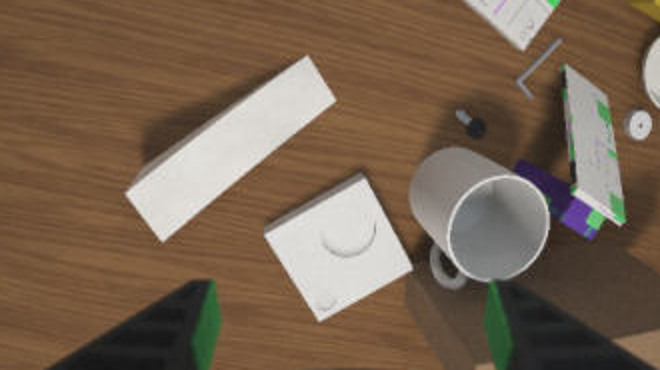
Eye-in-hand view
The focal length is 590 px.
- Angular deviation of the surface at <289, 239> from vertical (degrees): 90
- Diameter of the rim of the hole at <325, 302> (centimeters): 2.0
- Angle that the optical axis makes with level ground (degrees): 73
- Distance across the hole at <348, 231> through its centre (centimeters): 5.3
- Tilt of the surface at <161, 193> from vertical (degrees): 65
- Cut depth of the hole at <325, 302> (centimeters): 0.4
